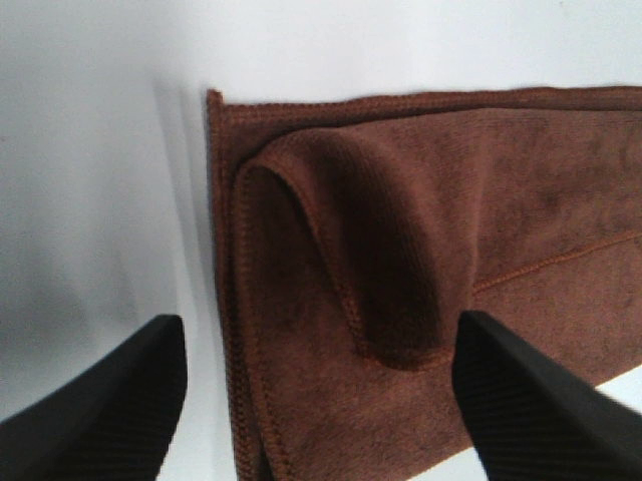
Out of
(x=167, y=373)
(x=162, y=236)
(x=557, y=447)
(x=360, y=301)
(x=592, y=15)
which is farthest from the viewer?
(x=592, y=15)

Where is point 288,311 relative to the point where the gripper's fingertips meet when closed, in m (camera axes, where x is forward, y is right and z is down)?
(0.041, -0.010, -0.001)

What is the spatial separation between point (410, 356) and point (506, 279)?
67mm

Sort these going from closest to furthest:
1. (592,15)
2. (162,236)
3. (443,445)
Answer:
(162,236) < (443,445) < (592,15)

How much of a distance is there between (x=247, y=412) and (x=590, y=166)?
7.69 inches

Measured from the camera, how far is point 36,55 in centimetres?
12.5

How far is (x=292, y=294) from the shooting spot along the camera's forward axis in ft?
0.533

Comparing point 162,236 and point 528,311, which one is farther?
point 528,311

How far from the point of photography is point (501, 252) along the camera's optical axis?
0.212 meters

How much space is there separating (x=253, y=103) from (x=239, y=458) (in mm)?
112

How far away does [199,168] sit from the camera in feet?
0.482

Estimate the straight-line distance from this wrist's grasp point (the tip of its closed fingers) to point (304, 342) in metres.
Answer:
0.047

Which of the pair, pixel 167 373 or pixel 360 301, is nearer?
pixel 167 373

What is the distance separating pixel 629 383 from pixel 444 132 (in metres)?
0.196

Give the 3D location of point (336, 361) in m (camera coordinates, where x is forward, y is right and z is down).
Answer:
(0.174, 0.006, 0.050)

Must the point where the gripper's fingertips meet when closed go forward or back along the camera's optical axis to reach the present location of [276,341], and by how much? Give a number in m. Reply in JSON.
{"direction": "forward", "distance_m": 0.040}

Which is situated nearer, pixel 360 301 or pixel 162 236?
pixel 162 236

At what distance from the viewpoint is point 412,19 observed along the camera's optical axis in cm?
18.3

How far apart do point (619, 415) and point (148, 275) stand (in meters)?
0.115

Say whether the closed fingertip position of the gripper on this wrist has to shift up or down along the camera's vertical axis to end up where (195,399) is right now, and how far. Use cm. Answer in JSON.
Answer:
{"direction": "down", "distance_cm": 2.3}

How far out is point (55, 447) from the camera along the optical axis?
0.067 m

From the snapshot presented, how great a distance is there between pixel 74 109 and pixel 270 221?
0.062 meters

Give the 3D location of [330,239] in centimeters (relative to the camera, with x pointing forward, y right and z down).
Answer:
(16.7, 0.4, 0.7)

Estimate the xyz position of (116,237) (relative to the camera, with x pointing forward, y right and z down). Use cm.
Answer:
(13.6, -5.5, 0.5)

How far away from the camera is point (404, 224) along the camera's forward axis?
0.523 ft

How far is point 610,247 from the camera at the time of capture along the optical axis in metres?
0.254

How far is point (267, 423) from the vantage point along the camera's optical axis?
0.160 meters
